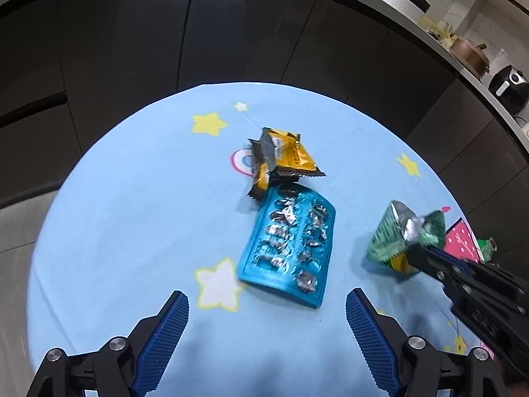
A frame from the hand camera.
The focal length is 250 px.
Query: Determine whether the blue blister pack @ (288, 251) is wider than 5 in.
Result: nope
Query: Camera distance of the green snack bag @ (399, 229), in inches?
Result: 7.1 in
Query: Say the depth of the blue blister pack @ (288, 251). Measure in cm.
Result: 18.0 cm
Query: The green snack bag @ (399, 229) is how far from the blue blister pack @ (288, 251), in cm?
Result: 9.3 cm
